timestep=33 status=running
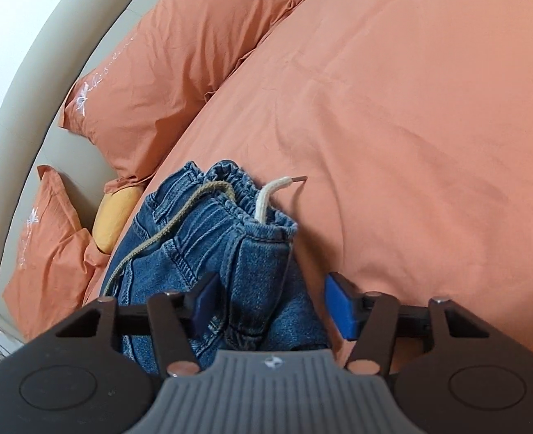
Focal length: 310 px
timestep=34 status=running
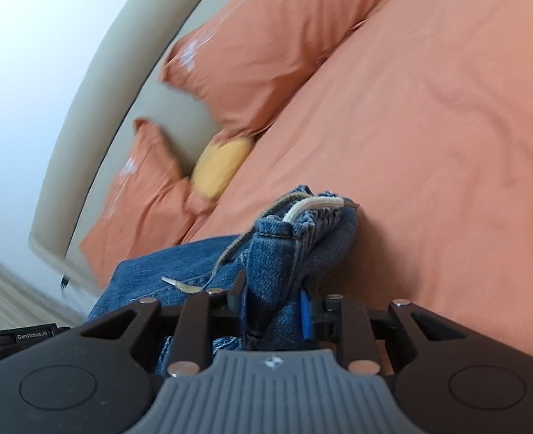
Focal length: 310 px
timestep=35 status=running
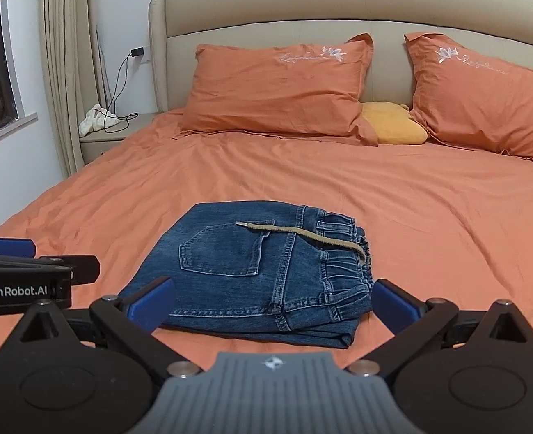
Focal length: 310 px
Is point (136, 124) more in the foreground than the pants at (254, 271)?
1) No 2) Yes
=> 1) No
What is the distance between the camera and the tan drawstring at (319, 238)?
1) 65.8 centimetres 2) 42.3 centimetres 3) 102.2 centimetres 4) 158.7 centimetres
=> 2) 42.3 centimetres
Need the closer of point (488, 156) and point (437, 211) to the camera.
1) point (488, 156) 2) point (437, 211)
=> 2) point (437, 211)
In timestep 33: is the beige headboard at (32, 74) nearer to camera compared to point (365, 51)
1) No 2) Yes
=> 1) No
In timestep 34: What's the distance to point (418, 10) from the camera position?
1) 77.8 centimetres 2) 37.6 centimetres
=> 2) 37.6 centimetres
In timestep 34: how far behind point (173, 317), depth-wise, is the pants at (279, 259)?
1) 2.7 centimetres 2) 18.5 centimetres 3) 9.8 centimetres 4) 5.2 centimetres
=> 1) 2.7 centimetres
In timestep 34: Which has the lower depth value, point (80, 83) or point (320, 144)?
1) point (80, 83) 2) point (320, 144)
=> 2) point (320, 144)
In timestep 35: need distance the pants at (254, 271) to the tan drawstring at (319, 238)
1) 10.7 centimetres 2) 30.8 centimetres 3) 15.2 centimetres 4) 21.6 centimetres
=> 1) 10.7 centimetres
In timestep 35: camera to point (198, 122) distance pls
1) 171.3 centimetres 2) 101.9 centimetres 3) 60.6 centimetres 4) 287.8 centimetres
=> 2) 101.9 centimetres
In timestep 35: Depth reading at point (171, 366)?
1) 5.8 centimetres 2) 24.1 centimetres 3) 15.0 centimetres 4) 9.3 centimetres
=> 1) 5.8 centimetres
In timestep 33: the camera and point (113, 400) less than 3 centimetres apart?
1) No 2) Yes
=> 1) No
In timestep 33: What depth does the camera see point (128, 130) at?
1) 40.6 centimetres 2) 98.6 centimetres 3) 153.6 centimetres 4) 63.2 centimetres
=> 4) 63.2 centimetres
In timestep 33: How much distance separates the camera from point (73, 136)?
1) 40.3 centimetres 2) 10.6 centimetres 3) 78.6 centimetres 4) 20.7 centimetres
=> 3) 78.6 centimetres
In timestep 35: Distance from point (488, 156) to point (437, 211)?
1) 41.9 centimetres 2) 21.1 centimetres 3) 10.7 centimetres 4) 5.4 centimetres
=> 1) 41.9 centimetres
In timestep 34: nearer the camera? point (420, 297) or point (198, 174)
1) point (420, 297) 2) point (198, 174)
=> 1) point (420, 297)
